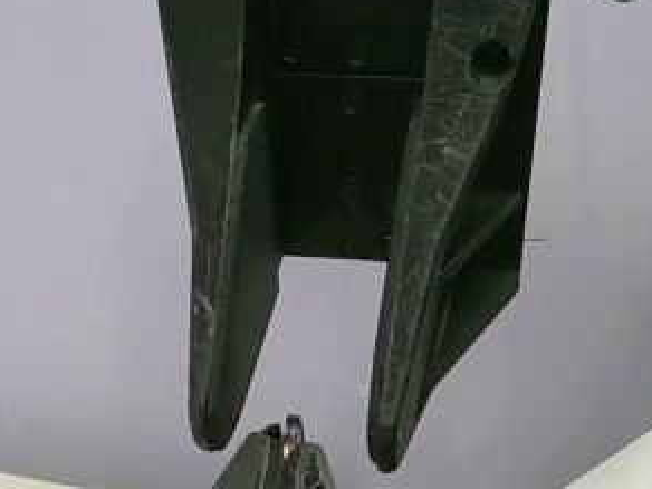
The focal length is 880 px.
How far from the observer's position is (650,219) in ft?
2.05

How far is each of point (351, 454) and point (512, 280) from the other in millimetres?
511

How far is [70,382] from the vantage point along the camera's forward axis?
2.260 ft

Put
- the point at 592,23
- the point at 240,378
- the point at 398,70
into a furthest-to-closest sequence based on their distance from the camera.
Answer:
1. the point at 592,23
2. the point at 398,70
3. the point at 240,378

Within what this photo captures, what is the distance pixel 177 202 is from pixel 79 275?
98 millimetres

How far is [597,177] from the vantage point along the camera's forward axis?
619 millimetres

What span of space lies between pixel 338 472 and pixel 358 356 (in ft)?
0.34

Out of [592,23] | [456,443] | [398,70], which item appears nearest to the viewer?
[398,70]

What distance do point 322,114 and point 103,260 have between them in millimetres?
482

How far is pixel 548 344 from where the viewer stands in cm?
65.5

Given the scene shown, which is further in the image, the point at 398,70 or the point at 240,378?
the point at 398,70

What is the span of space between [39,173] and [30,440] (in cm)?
22.2

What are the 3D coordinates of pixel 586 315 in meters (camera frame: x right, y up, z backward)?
(0.191, -0.053, -0.647)

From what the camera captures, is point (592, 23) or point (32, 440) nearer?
point (592, 23)

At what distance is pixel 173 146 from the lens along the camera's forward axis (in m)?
0.63

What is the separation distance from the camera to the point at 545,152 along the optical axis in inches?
24.28

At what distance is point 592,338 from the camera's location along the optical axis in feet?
2.14

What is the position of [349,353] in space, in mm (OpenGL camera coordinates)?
(18, -85, -673)

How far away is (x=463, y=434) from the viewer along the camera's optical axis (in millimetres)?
680

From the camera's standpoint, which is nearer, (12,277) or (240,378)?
(240,378)

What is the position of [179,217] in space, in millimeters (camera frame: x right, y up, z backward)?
(-107, 18, -647)

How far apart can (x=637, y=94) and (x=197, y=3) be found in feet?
1.57

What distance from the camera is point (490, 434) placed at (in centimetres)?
67.8
